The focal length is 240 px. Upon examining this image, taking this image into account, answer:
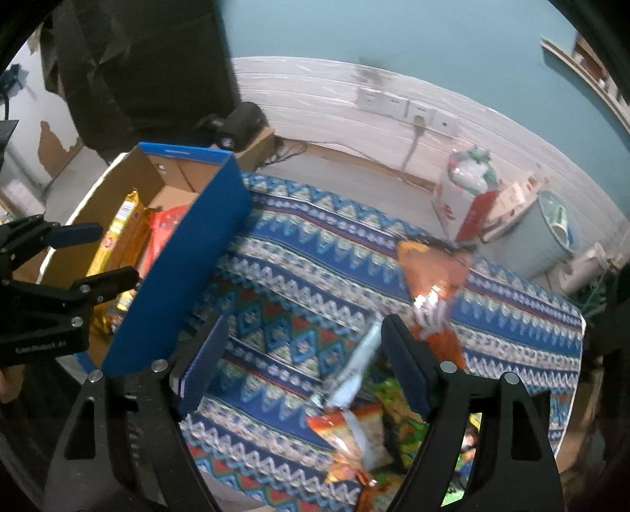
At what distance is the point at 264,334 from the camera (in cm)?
26.8

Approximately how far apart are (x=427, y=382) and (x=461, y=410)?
17mm

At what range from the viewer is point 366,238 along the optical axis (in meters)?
0.319

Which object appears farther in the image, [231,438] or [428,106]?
[428,106]

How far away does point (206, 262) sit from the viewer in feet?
0.970

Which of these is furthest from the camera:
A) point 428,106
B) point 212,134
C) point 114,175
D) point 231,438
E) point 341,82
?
point 212,134

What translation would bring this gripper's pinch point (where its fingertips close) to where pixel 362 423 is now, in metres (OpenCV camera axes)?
(0.054, 0.129, 0.063)

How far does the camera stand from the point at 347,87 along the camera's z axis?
0.653 metres

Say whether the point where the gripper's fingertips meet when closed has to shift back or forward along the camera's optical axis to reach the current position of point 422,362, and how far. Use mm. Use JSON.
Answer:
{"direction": "back", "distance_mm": 56}

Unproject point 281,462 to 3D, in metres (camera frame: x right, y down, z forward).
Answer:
(-0.026, 0.230, 0.194)

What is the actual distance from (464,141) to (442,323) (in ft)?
2.314

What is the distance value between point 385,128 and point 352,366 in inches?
30.50

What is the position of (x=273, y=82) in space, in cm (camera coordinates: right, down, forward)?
(-12.0, -64.7, 74.2)

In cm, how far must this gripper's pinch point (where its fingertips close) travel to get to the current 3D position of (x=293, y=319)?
15.5

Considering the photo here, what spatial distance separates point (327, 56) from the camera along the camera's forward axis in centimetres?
57.9

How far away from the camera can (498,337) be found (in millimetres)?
249

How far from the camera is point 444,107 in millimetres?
550

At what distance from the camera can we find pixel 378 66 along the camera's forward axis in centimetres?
54.5

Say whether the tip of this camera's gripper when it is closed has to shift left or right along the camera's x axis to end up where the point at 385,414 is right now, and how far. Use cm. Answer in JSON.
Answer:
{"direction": "right", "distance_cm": 8.4}

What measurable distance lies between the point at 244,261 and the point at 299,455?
25.1 centimetres

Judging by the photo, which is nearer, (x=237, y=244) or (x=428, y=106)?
(x=237, y=244)

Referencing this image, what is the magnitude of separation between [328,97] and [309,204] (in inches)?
24.21

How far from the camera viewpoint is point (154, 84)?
19.31 inches

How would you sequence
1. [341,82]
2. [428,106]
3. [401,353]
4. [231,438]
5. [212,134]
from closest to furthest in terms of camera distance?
[401,353] < [231,438] < [428,106] < [341,82] < [212,134]

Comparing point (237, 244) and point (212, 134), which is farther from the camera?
point (212, 134)

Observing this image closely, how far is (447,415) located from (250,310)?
25.0 centimetres

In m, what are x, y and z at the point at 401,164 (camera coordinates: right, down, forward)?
(0.363, -0.342, 0.818)
